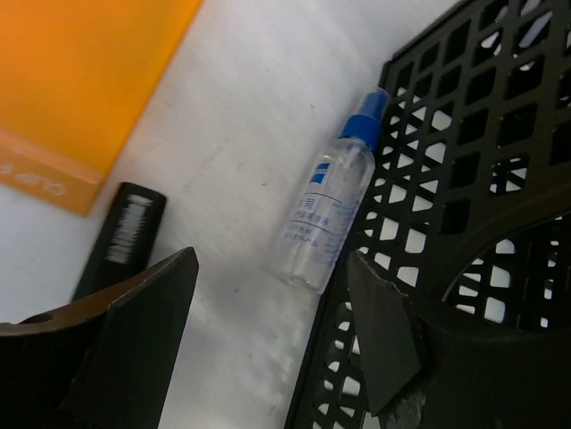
Prompt: If you stretched a string from the point at (521, 103) straight to the point at (94, 407), how long would it be (inches)? Roughly is fine.
Response: Approximately 6 inches.

Prompt: What's the depth to the point at (448, 315) (inches)? Roughly is fine.
Response: Approximately 3 inches.

Prompt: What distance separates the point at (521, 103) from the camera (inches)? Roughly is fine.
Response: Approximately 5 inches.

Prompt: Next: the point at (168, 173) or the point at (173, 345), which is closer to the camera?
Response: The point at (173, 345).

Prompt: Need depth of the point at (458, 303) from the camera. Use inches. Roughly is fine.
Response: Approximately 9 inches.

Prompt: How far does the point at (173, 345) sit from the point at (448, 315) (inches)? Roughly is fine.
Response: Approximately 4 inches.

